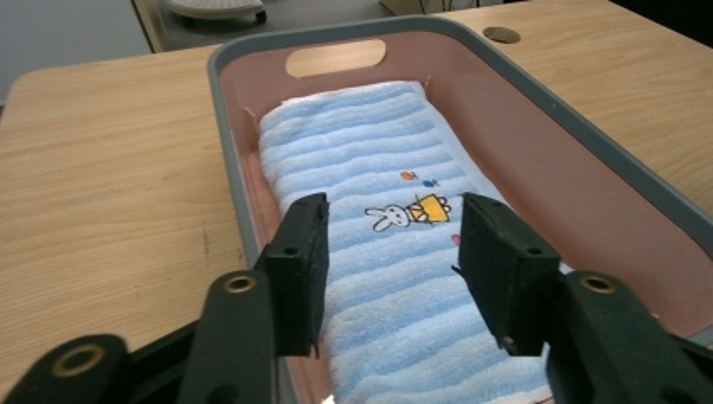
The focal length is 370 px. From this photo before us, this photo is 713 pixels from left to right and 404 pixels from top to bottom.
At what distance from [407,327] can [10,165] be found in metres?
0.329

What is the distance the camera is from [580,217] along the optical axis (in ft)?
0.710

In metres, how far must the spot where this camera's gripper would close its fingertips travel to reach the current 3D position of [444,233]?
0.126

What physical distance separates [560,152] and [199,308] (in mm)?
235

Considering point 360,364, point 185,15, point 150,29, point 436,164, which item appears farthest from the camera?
point 185,15

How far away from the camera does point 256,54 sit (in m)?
0.264

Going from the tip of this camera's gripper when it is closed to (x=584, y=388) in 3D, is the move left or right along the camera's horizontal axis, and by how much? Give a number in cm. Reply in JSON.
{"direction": "right", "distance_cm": 2.9}

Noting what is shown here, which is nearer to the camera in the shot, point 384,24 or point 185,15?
point 384,24

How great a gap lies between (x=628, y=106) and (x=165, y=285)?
45.4 cm

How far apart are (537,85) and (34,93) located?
444 millimetres

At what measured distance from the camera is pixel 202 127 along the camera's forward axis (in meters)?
0.324

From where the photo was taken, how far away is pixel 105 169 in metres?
0.286

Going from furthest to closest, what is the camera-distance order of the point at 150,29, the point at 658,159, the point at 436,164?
the point at 150,29
the point at 658,159
the point at 436,164

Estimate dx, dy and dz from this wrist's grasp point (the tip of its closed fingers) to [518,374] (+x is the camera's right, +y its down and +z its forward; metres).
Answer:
(0.067, 0.074, 0.059)

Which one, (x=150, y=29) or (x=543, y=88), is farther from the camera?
(x=150, y=29)

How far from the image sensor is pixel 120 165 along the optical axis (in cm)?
28.9

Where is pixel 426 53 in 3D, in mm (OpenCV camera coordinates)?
(58, -125, 304)

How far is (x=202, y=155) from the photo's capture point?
0.299m

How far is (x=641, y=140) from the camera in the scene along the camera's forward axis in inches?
13.39

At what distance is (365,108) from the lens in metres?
0.300

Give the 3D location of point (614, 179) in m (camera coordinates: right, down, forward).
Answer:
(0.137, -0.012, 0.193)

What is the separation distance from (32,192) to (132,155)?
70mm

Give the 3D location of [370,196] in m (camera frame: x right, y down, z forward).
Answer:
(0.009, -0.004, 0.245)

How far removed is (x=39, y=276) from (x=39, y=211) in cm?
5.9

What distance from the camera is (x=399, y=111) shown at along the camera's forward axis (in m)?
0.302

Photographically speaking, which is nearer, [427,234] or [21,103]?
[427,234]

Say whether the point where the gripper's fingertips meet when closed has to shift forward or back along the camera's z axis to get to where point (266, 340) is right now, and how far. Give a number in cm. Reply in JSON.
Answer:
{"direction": "back", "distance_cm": 5.8}
